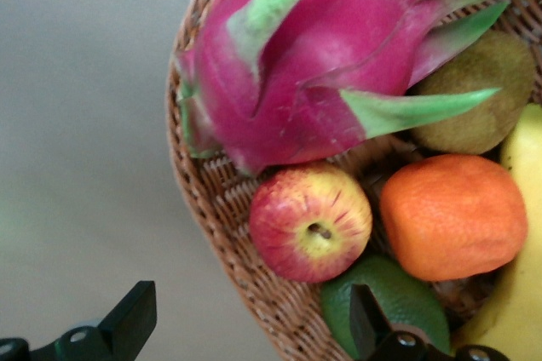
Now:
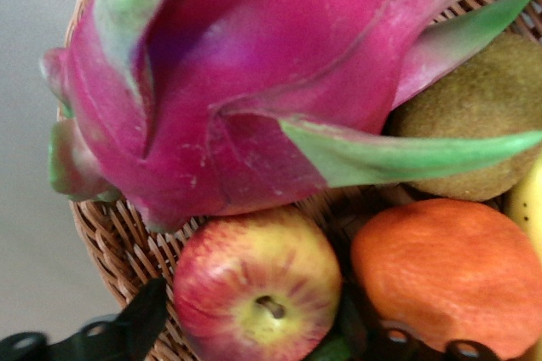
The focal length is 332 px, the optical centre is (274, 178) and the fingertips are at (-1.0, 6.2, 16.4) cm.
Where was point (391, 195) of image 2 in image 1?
[409, 157]
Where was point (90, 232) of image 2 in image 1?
[186, 184]
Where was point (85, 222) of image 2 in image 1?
[183, 177]
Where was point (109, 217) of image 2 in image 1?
[200, 173]
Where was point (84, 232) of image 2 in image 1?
[182, 185]
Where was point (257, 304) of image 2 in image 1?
[310, 230]
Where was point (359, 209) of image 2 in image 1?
[384, 169]
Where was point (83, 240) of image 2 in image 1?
[182, 191]
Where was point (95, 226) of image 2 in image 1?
[192, 179]
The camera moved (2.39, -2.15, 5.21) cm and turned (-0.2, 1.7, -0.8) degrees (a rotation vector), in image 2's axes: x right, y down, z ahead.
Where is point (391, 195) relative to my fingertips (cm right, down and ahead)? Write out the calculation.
Same point in image 1: (409, 157)
Lens distortion: small
Without the rotation = (409, 157) rotated by (0.2, -1.7, 0.8) degrees = (398, 158)
Disparity in y = 158 - 195 = -37 px
Pixels from centre = 158 - 178 = -20 px
Depth = (focal length × move down - pixels from centre × move ahead) / disparity = (332 × (-2.15) - (-20) × 5.21) / (-37) = (-713.8 - (-104.2)) / (-37) = -609.6 / (-37) = 16.5 cm
Right of the camera = (x - centre x) × depth / focal length = (391 - 274) × 16.5 / 332 = 5.8 cm
Down from the camera = (y - centre y) × depth / focal length = (195 - 178) × 16.5 / 332 = 0.8 cm
Offset = (right, down, depth) - fingertips = (5.8, 0.8, 16.5) - (-1.0, 6.2, 16.4) = (6.8, -5.4, 0.1) cm
Is that point where the fingertips would close? no
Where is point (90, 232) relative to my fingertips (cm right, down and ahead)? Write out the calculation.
Same point in image 1: (186, 184)
Lens distortion: small
Without the rotation = (186, 184) rotated by (0.2, -1.7, 0.8) degrees = (175, 182)
Disparity in x = 175 - 90 = 85 px
Pixels from centre = 175 - 274 = -99 px
Depth = (focal length × move right - pixels from centre × move ahead) / disparity = (332 × 2.39 - (-99) × 5.21) / 85 = (793.48 - (-515.79)) / 85 = 1309.27 / 85 = 15.4 cm
Right of the camera = (x - centre x) × depth / focal length = (90 - 274) × 15.4 / 332 = -8.5 cm
Down from the camera = (y - centre y) × depth / focal length = (232 - 178) × 15.4 / 332 = 2.5 cm
Offset = (right, down, depth) - fingertips = (-8.5, 2.5, 15.4) - (-1.0, 6.2, 16.4) = (-7.5, -3.7, -1.0) cm
Is that point where the fingertips would close? no
